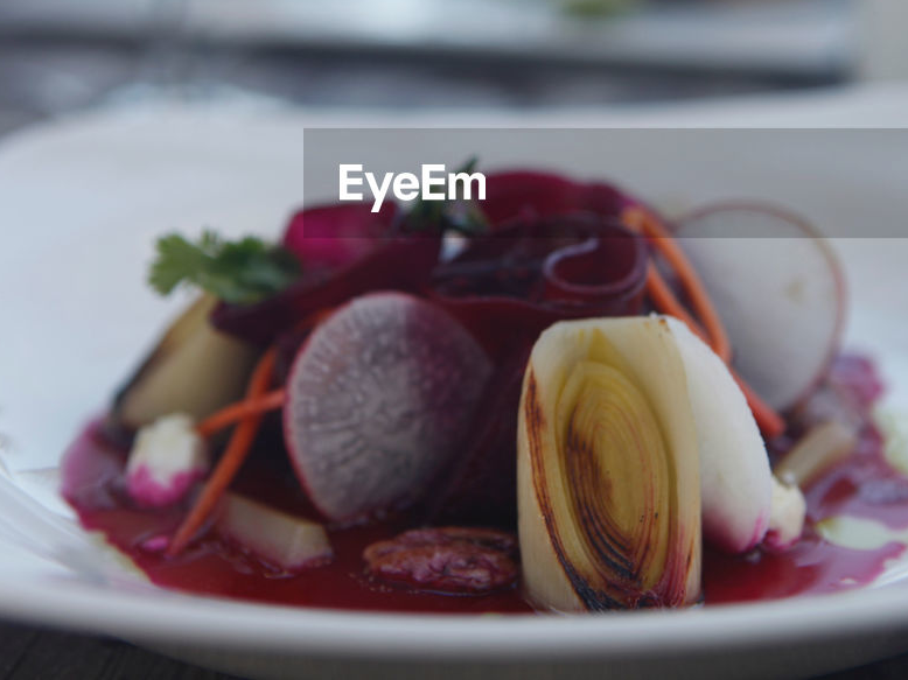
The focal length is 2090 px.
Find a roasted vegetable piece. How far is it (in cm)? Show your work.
Position in the image: (607, 470)
Opposite edges: (603, 320), (610, 607)
Size in pixels = sqrt((610 - 603)^2 + (607 - 320)^2) = 287 px
Physical size: about 3.8 cm
Depth = focal length * physical size / size in pixels = 2090 * 3.8 / 287 = 27.7 cm
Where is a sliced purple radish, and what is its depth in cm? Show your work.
Position in the image: (379, 404)
Opposite edges: (320, 511), (434, 306)
Size in pixels = sqrt((434 - 320)^2 + (511 - 306)^2) = 235 px
Physical size: about 3.6 cm
Depth = focal length * physical size / size in pixels = 2090 * 3.6 / 235 = 32.0 cm
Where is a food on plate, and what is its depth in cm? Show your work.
Position in the image: (504, 409)
Opposite edges: (70, 447), (878, 395)
Size in pixels = sqrt((878 - 70)^2 + (447 - 395)^2) = 810 px
Physical size: about 12.4 cm
Depth = focal length * physical size / size in pixels = 2090 * 12.4 / 810 = 32.0 cm
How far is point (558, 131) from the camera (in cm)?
41.3
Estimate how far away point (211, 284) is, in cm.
33.3
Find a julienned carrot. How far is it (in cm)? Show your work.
Position in the image: (699, 306)
Opposite edges: (630, 207), (774, 436)
Size in pixels = sqrt((774 - 630)^2 + (436 - 207)^2) = 271 px
Physical size: about 4.3 cm
Depth = focal length * physical size / size in pixels = 2090 * 4.3 / 271 = 33.2 cm
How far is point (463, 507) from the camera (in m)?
0.309
